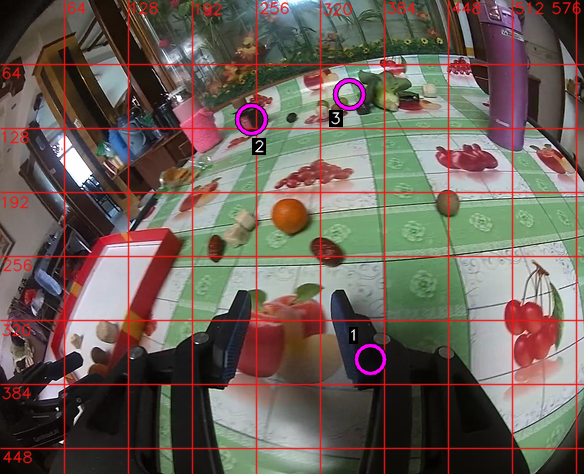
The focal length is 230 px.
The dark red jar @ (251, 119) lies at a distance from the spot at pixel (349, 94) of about 24.2 cm.
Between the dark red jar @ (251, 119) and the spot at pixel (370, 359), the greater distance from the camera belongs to the dark red jar @ (251, 119).
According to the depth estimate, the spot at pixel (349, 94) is 44.1 cm from the camera.
